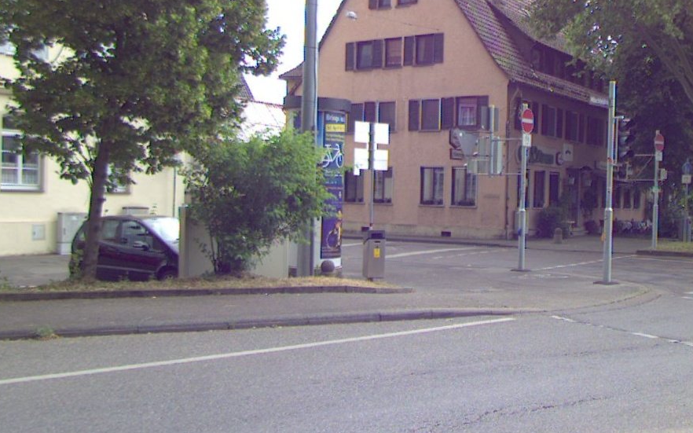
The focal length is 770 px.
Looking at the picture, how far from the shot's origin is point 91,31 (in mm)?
12391

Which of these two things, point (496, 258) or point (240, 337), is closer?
point (240, 337)

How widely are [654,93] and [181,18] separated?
87.9ft

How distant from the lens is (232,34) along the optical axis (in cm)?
1217

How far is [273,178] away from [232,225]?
42.3 inches

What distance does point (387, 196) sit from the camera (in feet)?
117

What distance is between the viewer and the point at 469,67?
3276 centimetres

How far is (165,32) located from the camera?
32.9ft

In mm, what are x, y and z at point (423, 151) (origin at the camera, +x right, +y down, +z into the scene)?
(3478, -2790, 34329)

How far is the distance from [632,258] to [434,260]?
6.19 m

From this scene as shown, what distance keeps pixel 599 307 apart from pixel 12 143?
9112mm

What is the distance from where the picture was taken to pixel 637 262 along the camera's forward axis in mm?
20549

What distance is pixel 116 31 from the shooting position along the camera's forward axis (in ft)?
39.1

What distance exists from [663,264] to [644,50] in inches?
596

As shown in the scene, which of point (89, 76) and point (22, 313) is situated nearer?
point (22, 313)

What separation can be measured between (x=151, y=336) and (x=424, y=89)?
89.4 ft

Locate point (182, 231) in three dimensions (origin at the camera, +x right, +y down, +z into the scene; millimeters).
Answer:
(-2815, 253, 13821)

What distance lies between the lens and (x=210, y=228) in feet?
40.6

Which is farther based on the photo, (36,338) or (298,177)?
(298,177)

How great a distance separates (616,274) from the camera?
16647 millimetres

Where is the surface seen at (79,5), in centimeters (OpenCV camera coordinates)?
(-342, -263, 1038)

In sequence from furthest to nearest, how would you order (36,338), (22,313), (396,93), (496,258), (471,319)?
(396,93), (496,258), (471,319), (22,313), (36,338)

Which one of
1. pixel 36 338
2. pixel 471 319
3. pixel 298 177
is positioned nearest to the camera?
pixel 36 338
